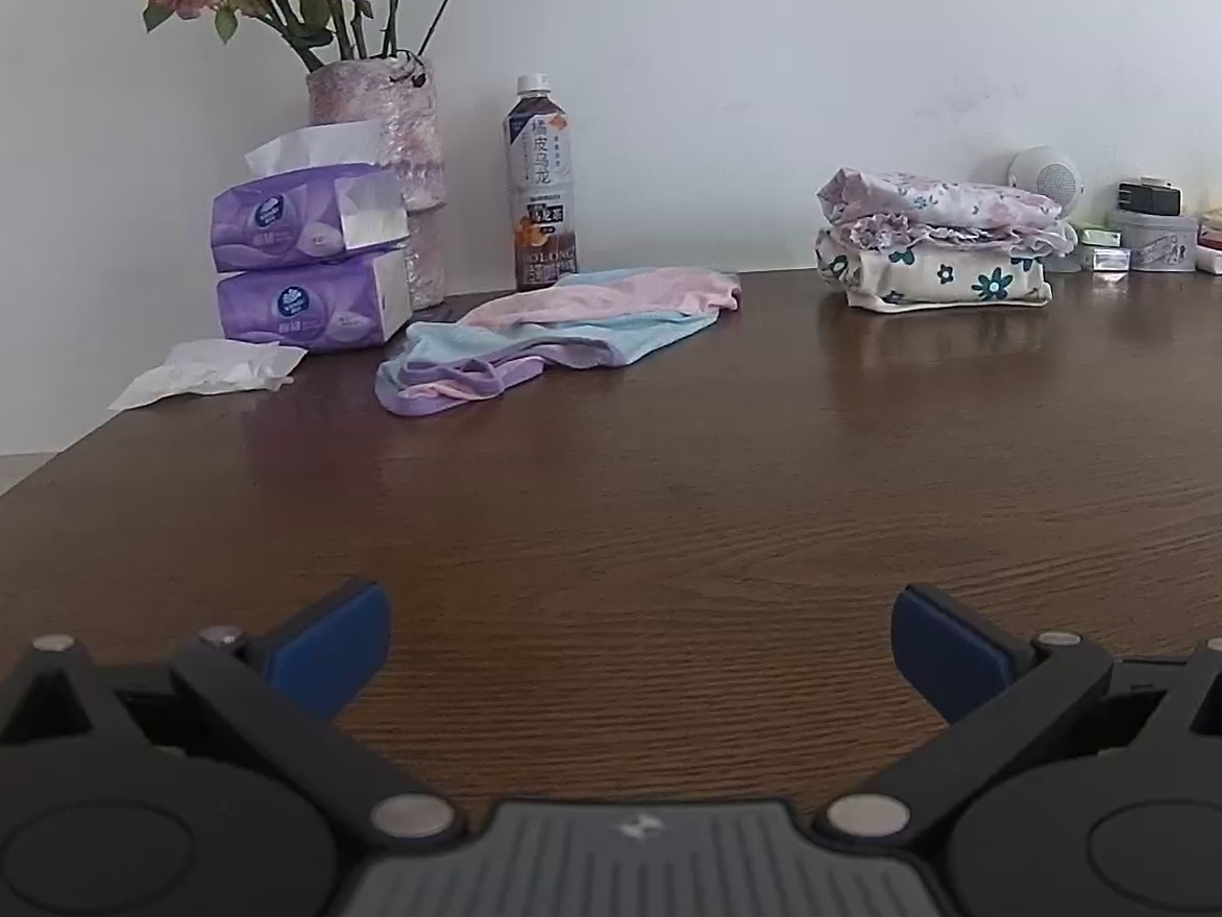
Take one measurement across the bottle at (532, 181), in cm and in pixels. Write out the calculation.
True span ≈ 5.9 cm
Edges: (509, 183), (572, 179)
Span in the image = sqrt((572 - 509)^2 + (183 - 179)^2) = 63 px
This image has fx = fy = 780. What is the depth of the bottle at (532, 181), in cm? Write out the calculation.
Distance from the camera = focal length * true span / span in the image = 780 * 5.9 / 63 = 73.0 cm
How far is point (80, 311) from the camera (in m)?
0.81
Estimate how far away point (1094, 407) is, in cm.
35.8
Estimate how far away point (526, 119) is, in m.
0.68
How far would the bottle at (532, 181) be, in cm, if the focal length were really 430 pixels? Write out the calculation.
Distance from the camera = focal length * true span / span in the image = 430 * 5.9 / 63 = 40.3 cm
